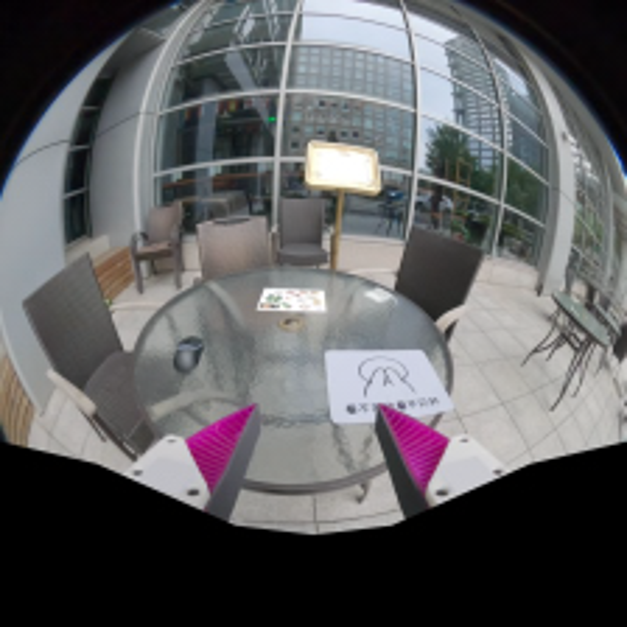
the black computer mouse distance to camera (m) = 0.509
